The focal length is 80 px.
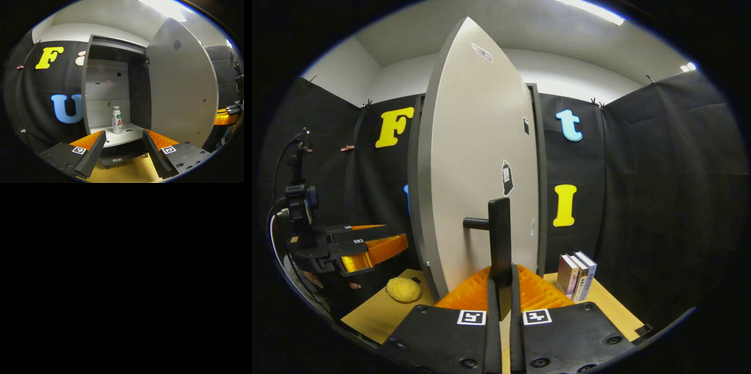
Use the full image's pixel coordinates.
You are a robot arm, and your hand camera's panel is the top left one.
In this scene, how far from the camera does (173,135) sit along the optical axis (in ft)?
0.947

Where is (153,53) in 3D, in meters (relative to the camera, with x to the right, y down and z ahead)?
(0.182, -0.255, 0.402)

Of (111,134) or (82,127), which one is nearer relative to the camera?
(111,134)

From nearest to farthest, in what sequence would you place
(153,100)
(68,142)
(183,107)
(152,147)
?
1. (152,147)
2. (183,107)
3. (153,100)
4. (68,142)

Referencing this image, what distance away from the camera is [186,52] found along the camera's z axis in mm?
226

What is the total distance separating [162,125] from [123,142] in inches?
9.37

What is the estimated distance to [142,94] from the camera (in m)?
0.545

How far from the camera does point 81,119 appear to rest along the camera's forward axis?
0.654 m

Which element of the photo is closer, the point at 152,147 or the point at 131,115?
the point at 152,147

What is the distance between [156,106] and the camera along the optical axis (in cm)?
41.3

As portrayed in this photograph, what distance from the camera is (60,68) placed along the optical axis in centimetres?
59.6

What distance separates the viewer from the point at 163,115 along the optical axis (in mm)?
362

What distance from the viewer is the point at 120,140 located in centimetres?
38.0

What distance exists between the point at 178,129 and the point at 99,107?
1.773 ft

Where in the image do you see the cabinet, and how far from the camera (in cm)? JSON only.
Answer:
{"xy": [103, 83], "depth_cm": 62.1}

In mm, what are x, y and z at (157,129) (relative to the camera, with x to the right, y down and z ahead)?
(207, 247, 389)

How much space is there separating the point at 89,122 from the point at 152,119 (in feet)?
1.461

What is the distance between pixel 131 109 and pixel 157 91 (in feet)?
1.114
